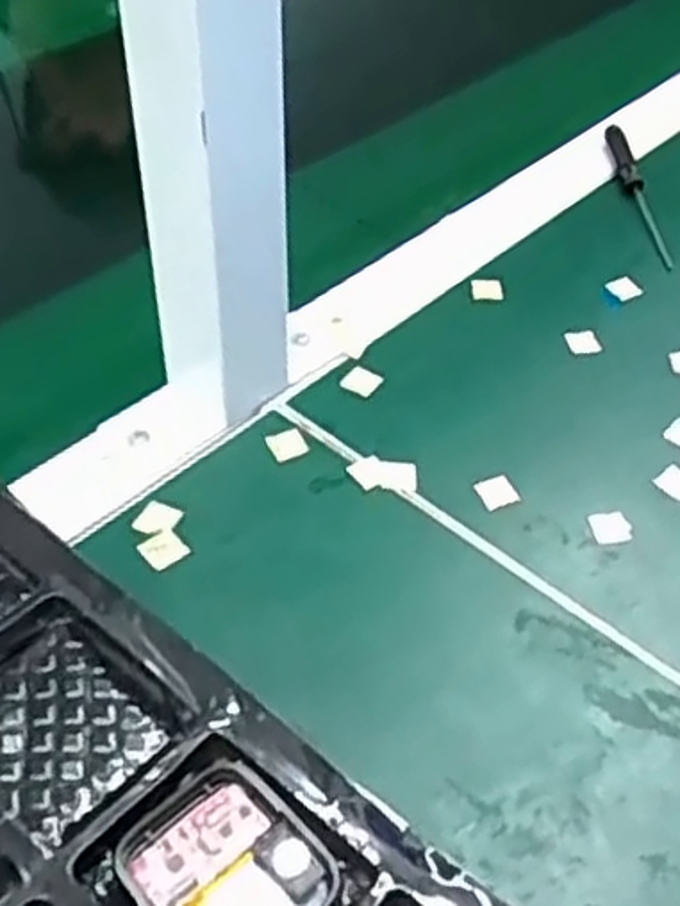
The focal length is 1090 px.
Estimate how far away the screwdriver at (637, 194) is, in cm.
66.3
